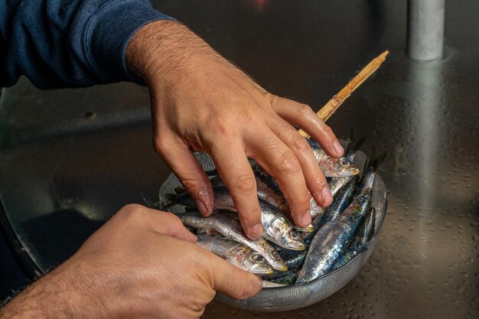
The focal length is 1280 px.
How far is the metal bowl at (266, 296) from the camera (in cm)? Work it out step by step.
Endpoints: (157, 202), (379, 232)
Actual span ≈ 15.2 cm
Span in pixels = √((379 − 157)² + (232 − 202)²) = 224 px
Depth = focal length × actual span / span in pixels = 1280 × 15.2 / 224 = 86.9 cm
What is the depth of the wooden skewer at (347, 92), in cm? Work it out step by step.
Endpoints: (302, 135), (388, 51)
Actual span ≈ 9.3 cm
Span in pixels = √((388 − 302)² + (135 − 51)²) = 120 px
Depth = focal length × actual span / span in pixels = 1280 × 9.3 / 120 = 99.2 cm
